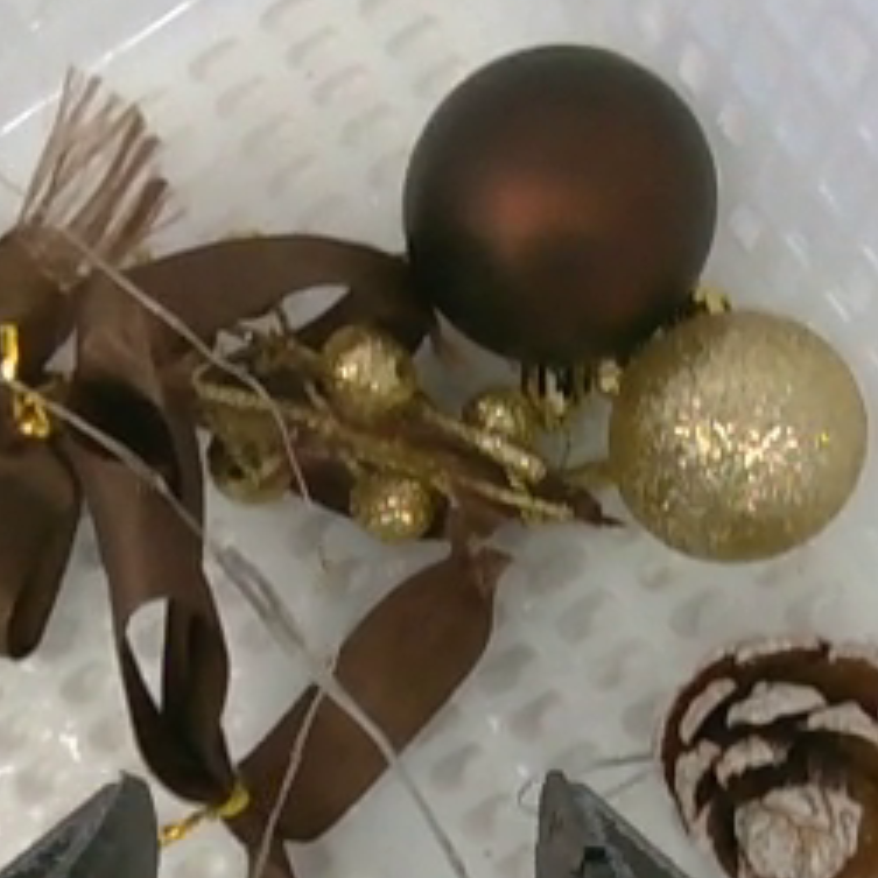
Q1. If I put my fingers on the right side of the brown bauble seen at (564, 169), from the camera's view, are they between the brown bauble and the pine cone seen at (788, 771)?
A1. Yes

Q2. If something struck the pine cone on its left as seen in the photo, would the pine cone move toward the middle or the edge of the frame?
A2. The edge

Q3. Would sliding the brown bauble leftward in the image start closing the horizontal gap to the gold ball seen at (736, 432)?
A3. No

Q4. Is it false that the gold ball sits right of the photo's centre?
A4. No

Q5. Viewing this photo on a small screen that starts at the top and scrolls down, which of the pine cone or the brown bauble comes into view last?
A5. The pine cone

